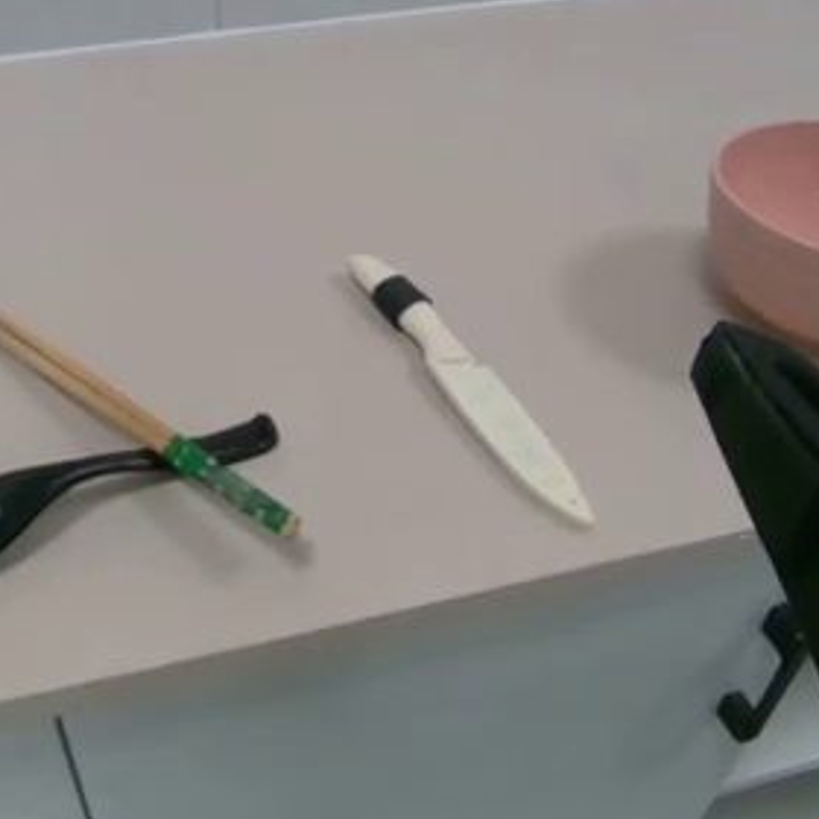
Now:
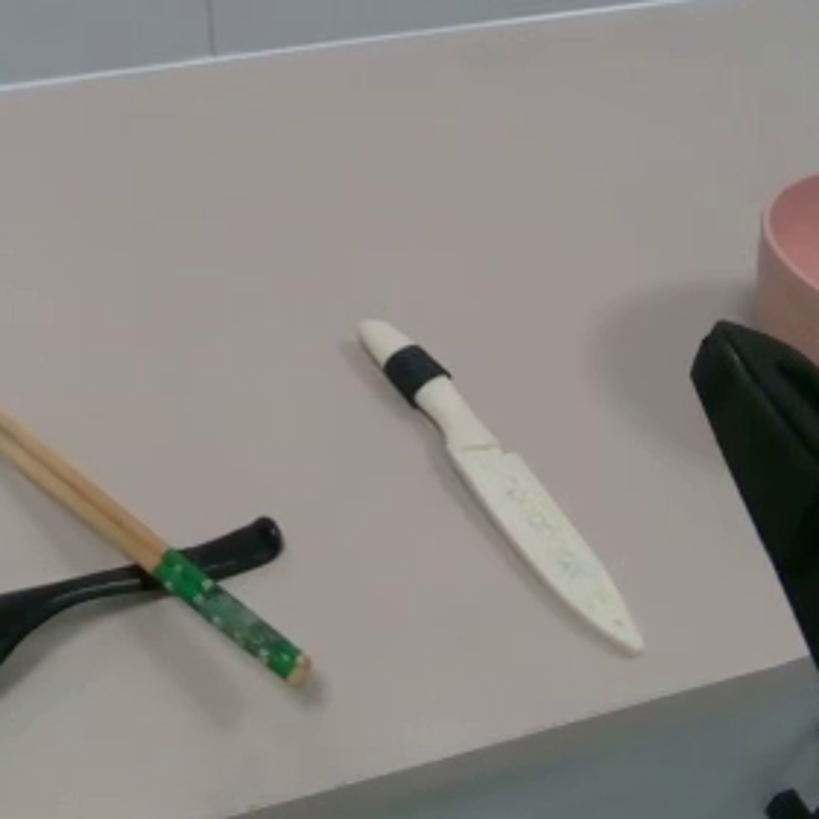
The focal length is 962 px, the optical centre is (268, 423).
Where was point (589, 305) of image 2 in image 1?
[560, 247]
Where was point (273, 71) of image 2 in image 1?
[275, 45]
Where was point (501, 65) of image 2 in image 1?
[489, 42]
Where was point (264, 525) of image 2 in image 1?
[263, 420]
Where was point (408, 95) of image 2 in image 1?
[401, 67]
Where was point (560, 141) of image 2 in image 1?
[541, 108]
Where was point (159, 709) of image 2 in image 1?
[167, 565]
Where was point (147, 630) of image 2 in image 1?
[156, 503]
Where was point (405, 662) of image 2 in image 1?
[383, 531]
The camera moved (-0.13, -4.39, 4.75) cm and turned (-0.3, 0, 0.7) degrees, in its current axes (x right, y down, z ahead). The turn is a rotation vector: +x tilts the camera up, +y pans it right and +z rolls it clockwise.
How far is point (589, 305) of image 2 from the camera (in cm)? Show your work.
In image 1: (560, 247)
Lens distortion: small
Without the rotation = (560, 247) rotated by (0.3, 0, -0.7) degrees = (558, 238)
Shift in y = 238 - 305 = -67 px
Pixels from centre = 238 - 423 = -185 px
Depth = (focal length * move down - pixels from centre * move ahead) / shift = (962 * (-4.39) - (-185) * 4.75) / (-67) = (-4223.18 - (-878.75)) / (-67) = -3344.43 / (-67) = 49.9 cm
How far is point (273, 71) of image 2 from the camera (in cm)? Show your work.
In image 1: (275, 45)
Lens distortion: small
Without the rotation = (275, 45) rotated by (0.3, 0, -0.7) degrees = (270, 39)
Shift in y = 39 - 71 = -32 px
Pixels from centre = 39 - 423 = -384 px
Depth = (focal length * move down - pixels from centre * move ahead) / shift = (962 * (-4.39) - (-384) * 4.75) / (-32) = (-4223.18 - (-1824)) / (-32) = -2399.18 / (-32) = 75.0 cm
